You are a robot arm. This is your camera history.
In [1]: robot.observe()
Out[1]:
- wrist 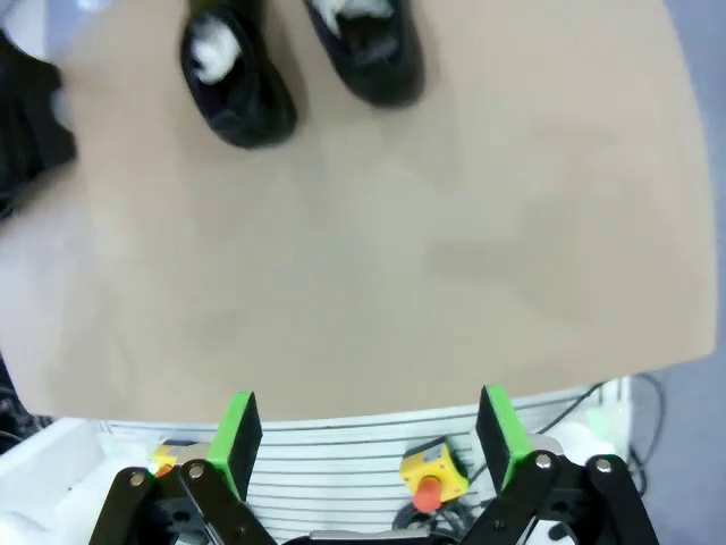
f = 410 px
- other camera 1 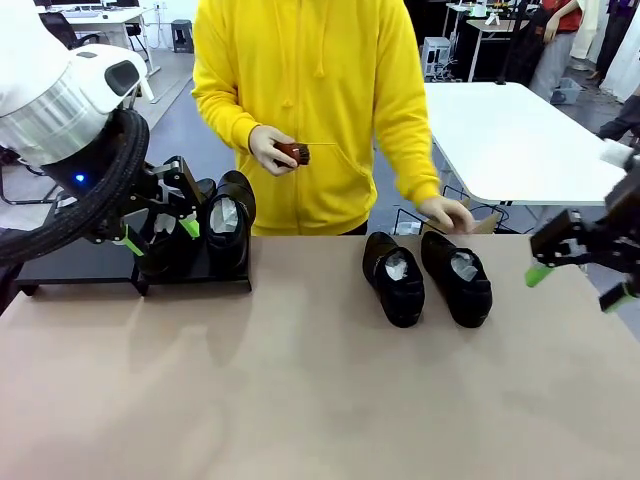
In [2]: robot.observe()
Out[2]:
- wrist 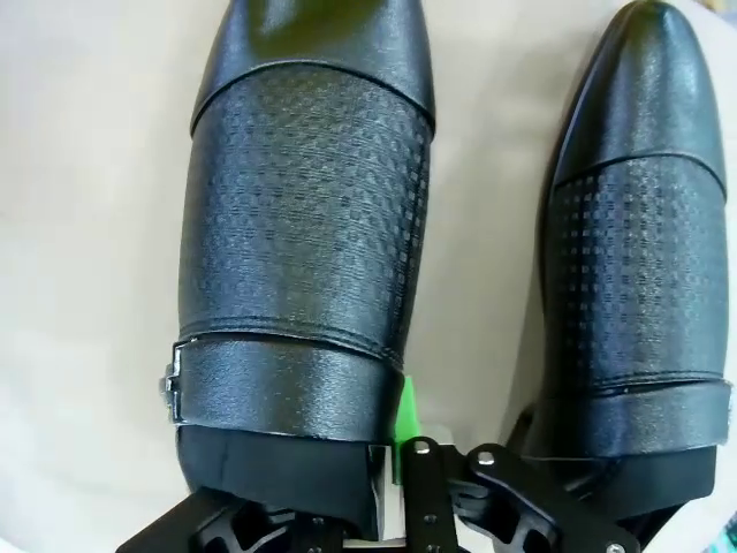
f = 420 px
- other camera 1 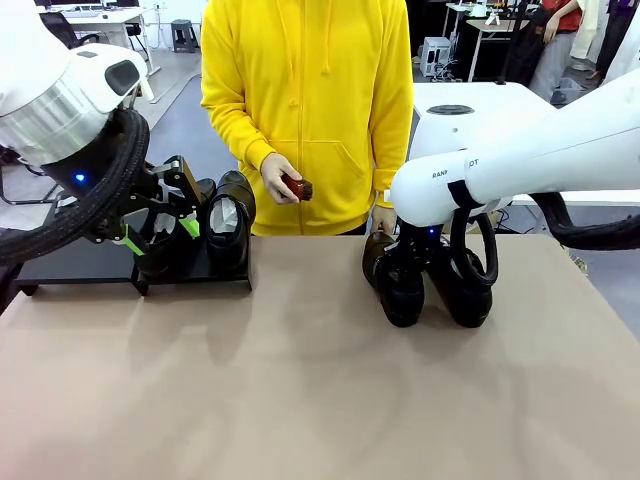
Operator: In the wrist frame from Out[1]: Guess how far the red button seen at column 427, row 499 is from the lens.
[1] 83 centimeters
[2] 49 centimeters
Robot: 2
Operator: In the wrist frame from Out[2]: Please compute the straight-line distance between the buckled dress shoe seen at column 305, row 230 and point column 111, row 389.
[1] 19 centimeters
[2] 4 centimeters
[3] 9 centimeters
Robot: 1
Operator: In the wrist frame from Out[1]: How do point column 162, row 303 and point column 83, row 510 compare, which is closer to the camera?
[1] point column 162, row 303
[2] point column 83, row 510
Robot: 1
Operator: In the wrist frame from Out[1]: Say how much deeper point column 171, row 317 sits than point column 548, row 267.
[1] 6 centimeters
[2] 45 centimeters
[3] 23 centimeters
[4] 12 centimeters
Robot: 4
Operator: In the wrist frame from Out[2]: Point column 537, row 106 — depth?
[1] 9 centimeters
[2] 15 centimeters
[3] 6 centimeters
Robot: 2
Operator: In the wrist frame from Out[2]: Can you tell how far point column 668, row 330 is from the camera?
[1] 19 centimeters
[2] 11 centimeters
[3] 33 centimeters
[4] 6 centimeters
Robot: 2
